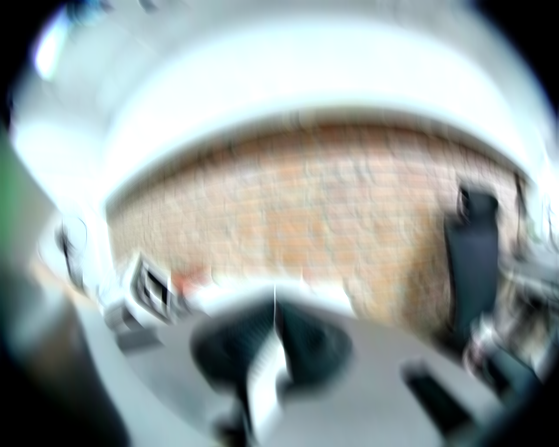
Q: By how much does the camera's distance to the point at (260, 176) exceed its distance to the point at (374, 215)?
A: 8.5cm
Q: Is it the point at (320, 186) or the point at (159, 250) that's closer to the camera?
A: The point at (320, 186)
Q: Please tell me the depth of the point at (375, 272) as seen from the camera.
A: 43.6cm
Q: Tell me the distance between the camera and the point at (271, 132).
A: 49.0cm
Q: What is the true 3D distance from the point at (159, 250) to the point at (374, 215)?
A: 121.1cm
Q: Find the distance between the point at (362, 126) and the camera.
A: 40.7cm
